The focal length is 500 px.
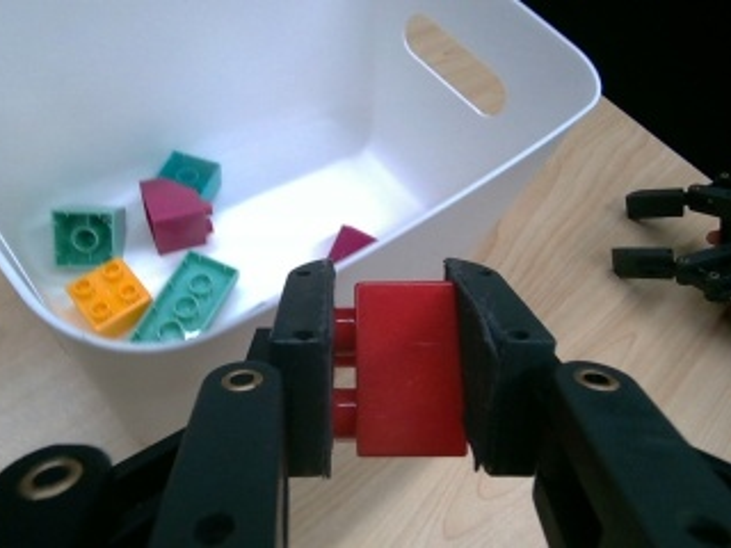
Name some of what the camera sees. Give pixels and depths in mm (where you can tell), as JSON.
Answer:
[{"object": "red brick", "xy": [407, 366], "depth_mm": 96}, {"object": "white tub", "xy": [494, 195]}]

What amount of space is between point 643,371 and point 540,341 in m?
0.316

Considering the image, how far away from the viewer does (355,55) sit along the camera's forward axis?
1.109 feet

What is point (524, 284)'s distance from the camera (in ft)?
1.171

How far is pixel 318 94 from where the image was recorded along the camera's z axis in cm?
36.0

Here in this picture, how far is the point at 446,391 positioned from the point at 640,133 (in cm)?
50.6

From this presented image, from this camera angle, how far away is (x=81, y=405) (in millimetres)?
239

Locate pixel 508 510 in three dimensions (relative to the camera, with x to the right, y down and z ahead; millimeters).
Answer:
(76, 127, 269)

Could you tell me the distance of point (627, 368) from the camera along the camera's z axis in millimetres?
341

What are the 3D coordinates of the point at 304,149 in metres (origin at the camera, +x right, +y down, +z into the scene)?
(-0.045, -0.091, 0.360)

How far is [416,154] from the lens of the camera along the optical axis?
0.349m

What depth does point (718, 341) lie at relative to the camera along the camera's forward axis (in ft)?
1.237

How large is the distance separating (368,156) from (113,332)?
21.8 centimetres

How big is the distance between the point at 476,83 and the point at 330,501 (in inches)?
15.30

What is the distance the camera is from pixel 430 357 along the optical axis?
9.7cm

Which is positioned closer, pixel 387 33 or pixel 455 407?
pixel 455 407

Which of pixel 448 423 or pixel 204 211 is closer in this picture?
pixel 448 423
